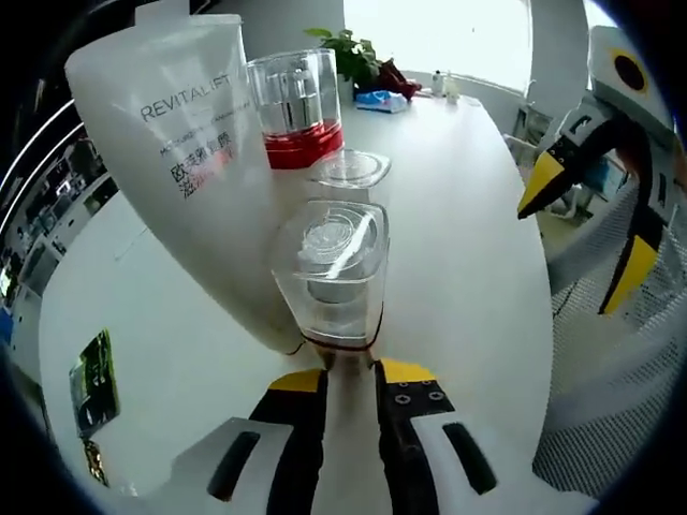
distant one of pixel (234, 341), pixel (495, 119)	Pixel (495, 119).
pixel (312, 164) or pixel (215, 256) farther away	Pixel (312, 164).
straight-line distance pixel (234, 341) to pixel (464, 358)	0.176 m.
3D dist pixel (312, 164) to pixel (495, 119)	2.301 m.
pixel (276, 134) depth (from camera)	0.079 m.
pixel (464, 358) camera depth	0.138 m.
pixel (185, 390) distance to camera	0.126 m.
